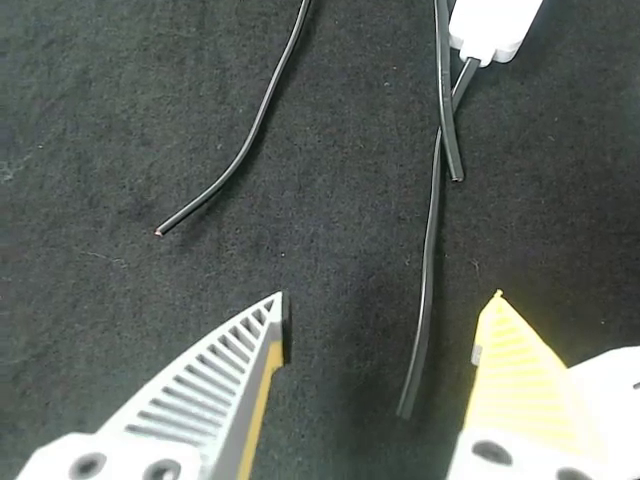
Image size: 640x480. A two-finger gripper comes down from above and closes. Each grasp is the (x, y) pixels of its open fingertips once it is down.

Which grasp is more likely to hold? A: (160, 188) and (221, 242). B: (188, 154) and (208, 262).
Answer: A

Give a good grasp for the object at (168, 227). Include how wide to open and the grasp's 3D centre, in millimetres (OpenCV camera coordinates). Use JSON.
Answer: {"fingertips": [[157, 173], [241, 242]], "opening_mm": 45, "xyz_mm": [-43, -11, 175]}

